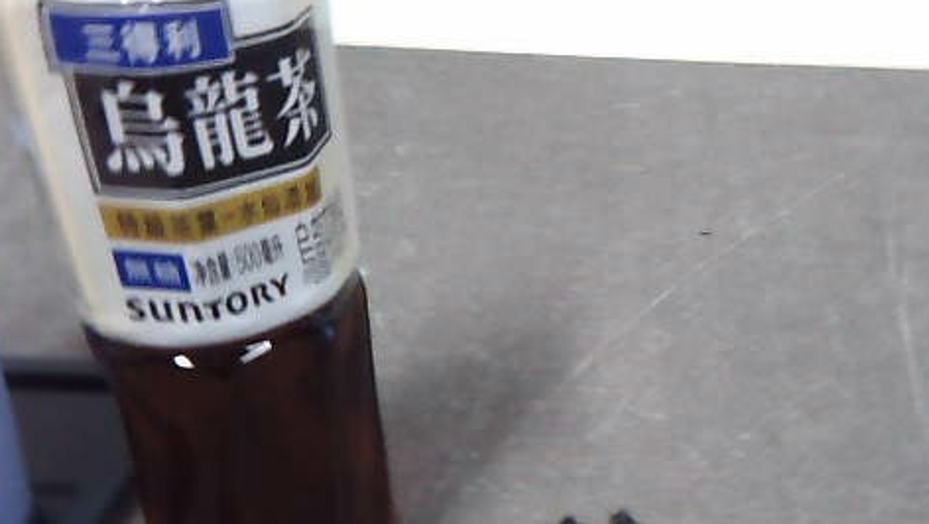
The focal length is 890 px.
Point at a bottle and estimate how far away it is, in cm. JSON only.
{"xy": [154, 10], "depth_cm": 14.7}
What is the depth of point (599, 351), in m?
0.359
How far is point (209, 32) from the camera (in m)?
0.152
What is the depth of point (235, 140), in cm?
16.1
